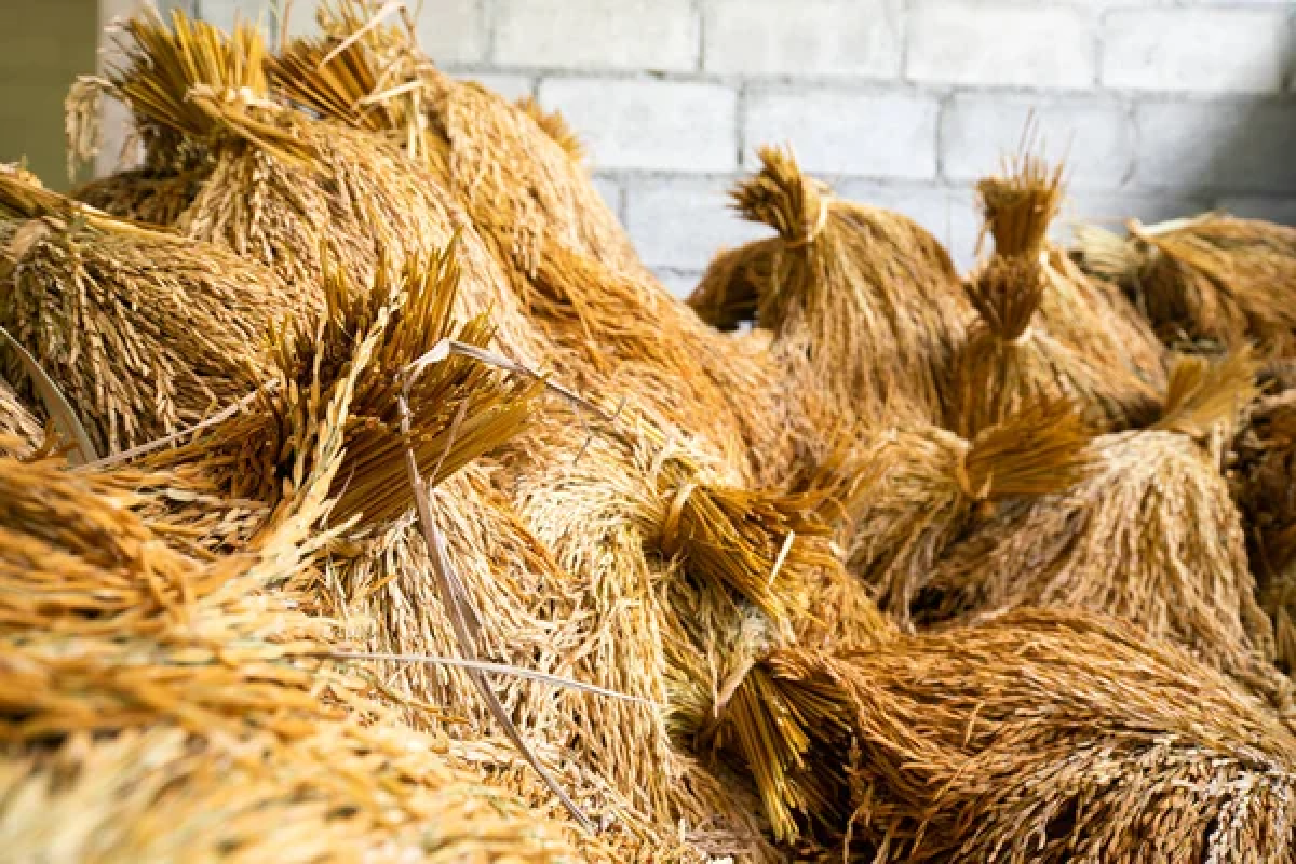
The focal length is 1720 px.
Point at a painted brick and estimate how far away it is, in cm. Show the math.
Position in the image: (649, 122)
Opposite edges: (541, 102), (735, 137)
Apparent size = √((735 - 541)² + (137 - 102)²) = 197 px
Physical size ≈ 41.9 cm
Distance = focal length × physical size / apparent size = 1720 × 41.9 / 197 = 365.8 cm
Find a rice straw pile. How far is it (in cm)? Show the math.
Position in the image: (1139, 536)
Opposite edges: (940, 601), (1234, 506)
Apparent size = √((1234 - 940)² + (601 - 506)²) = 309 px
Physical size ≈ 39.1 cm
Distance = focal length × physical size / apparent size = 1720 × 39.1 / 309 = 217.6 cm
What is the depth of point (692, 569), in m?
1.88
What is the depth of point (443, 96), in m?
2.09
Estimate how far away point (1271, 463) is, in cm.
232.0
